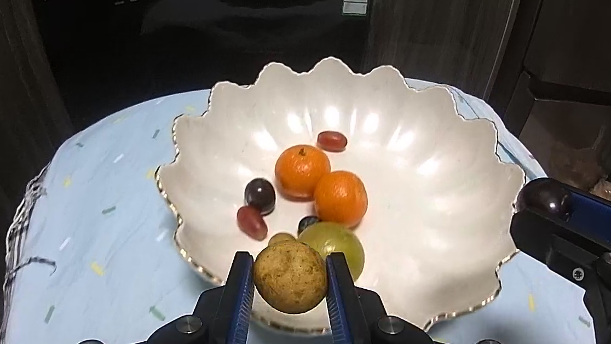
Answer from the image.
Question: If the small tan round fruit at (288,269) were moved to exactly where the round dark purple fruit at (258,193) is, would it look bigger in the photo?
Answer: no

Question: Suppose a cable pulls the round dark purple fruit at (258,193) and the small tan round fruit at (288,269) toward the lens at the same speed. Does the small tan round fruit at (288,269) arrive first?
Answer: yes

